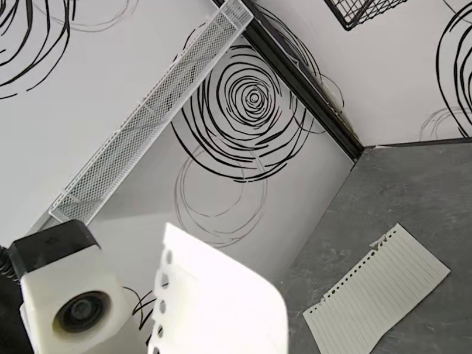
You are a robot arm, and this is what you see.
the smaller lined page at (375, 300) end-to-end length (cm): 21
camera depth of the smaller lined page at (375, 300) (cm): 56
